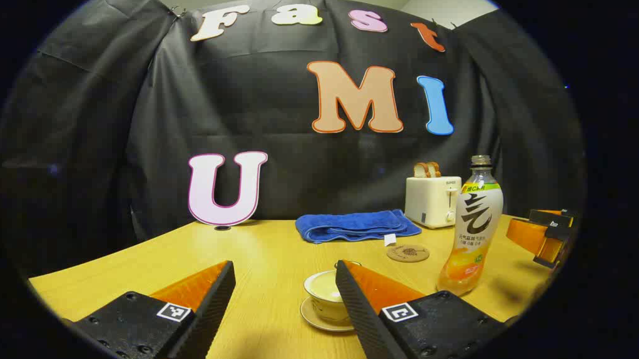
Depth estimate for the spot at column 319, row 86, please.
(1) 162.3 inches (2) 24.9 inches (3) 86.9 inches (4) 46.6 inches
2

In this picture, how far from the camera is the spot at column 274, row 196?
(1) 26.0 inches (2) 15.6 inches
1

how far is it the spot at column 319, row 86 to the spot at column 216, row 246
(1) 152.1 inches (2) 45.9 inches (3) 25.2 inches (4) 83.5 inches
3

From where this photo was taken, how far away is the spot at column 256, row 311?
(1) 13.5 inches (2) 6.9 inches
2

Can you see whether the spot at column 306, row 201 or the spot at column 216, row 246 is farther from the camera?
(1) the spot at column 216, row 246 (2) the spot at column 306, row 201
2

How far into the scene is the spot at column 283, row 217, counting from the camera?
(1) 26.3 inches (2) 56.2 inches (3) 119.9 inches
1

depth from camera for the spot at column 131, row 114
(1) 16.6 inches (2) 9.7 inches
1

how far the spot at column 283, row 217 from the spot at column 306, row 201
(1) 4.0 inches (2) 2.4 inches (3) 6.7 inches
1

